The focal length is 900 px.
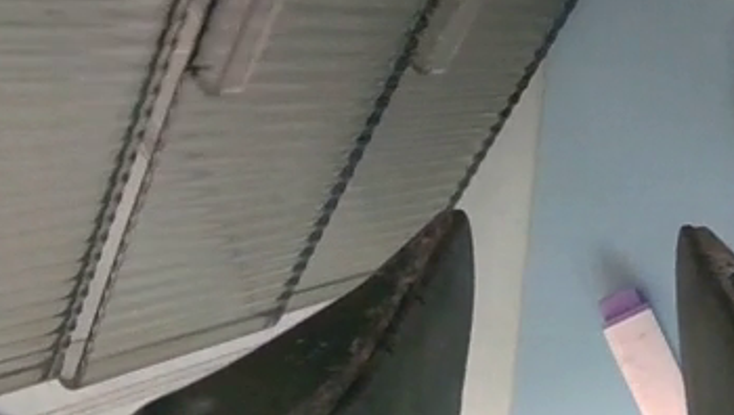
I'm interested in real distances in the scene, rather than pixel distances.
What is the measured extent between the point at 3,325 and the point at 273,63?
67mm

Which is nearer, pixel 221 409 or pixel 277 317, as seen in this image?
pixel 221 409

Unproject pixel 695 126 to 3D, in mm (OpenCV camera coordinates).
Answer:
(74, -18, 195)

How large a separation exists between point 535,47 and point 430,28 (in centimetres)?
4.3

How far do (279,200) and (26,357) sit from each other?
0.055m

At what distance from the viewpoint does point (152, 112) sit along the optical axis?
6.43 inches

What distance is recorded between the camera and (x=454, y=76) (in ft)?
0.668

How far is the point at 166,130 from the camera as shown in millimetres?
168

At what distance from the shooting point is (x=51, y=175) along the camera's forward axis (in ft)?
0.526

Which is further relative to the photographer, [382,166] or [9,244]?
[382,166]

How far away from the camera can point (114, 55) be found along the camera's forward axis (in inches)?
5.86

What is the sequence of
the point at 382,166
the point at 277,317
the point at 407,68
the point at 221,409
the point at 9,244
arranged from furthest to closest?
the point at 277,317
the point at 382,166
the point at 407,68
the point at 9,244
the point at 221,409

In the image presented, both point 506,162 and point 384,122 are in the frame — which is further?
point 506,162

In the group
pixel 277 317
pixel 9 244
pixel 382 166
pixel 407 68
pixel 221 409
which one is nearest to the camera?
pixel 221 409

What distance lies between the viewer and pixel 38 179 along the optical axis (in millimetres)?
160

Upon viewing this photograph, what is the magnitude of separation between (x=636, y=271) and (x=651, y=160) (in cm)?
2.8

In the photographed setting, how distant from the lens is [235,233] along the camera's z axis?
7.99 inches

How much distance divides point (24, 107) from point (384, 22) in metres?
0.065

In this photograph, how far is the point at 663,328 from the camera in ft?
0.694

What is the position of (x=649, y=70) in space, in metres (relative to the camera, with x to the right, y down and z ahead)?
(0.066, -0.032, 0.203)

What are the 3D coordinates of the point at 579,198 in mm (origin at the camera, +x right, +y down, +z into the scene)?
(54, -2, 226)

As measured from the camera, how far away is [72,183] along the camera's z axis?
0.540ft
